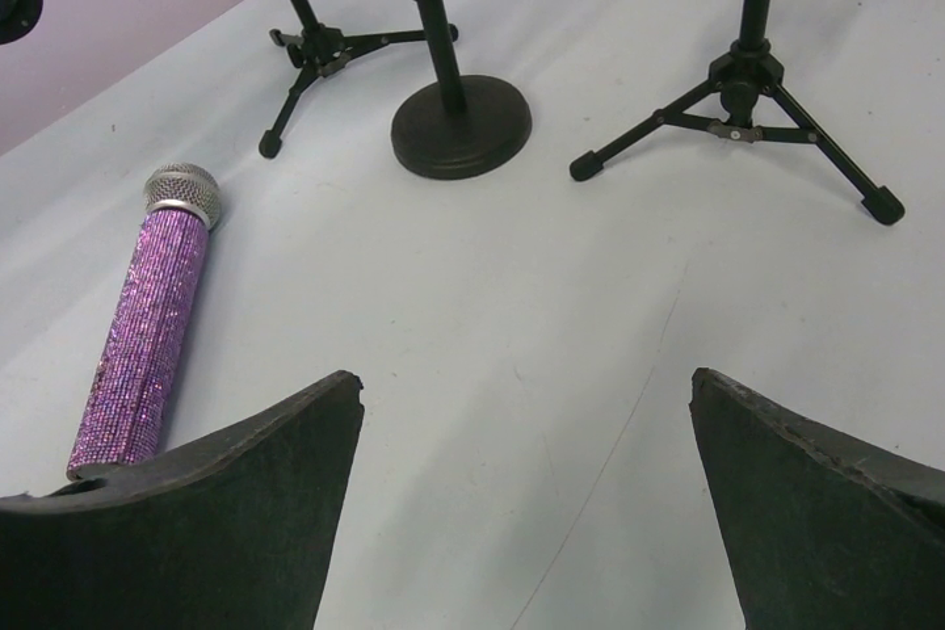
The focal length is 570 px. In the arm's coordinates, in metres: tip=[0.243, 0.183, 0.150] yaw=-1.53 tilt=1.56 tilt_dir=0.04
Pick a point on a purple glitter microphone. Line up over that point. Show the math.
Purple glitter microphone: pixel (122, 419)
Where the gripper would land: (583, 541)
Error right in the image ≈ -0.240 m
Error up in the image ≈ 0.065 m
Image right, in the arm's axes = (cos(yaw), sin(yaw)) = (cos(-1.53), sin(-1.53)) = (0.041, -0.999)
Image up, in the arm's axes = (-sin(yaw), cos(yaw)) = (0.999, 0.041)
Move = error right · image right + error up · image up = -0.240 · (0.041, -0.999) + 0.065 · (0.999, 0.041) = (0.055, 0.242) m
Goal = tip + move = (0.243, 0.183) + (0.055, 0.242) = (0.298, 0.425) m
Distance to move = √(0.055² + 0.242²) = 0.248 m
Lined up before the move (within 0.02 m)? 0.248 ≥ 0.02, so no
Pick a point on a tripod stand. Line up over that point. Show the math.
Tripod stand: pixel (744, 72)
Where the gripper would land: (583, 541)
Error right in the image ≈ 0.120 m
Error up in the image ≈ 0.239 m
Image right, in the arm's axes = (cos(yaw), sin(yaw)) = (cos(-1.53), sin(-1.53)) = (0.041, -0.999)
Image up, in the arm's axes = (-sin(yaw), cos(yaw)) = (0.999, 0.041)
Move = error right · image right + error up · image up = 0.120 · (0.041, -0.999) + 0.239 · (0.999, 0.041) = (0.244, -0.110) m
Goal = tip + move = (0.243, 0.183) + (0.244, -0.110) = (0.487, 0.073) m
Distance to move = √(0.244² + (-0.110)²) = 0.268 m
Lined up before the move (within 0.02 m)? 0.268 ≥ 0.02, so no
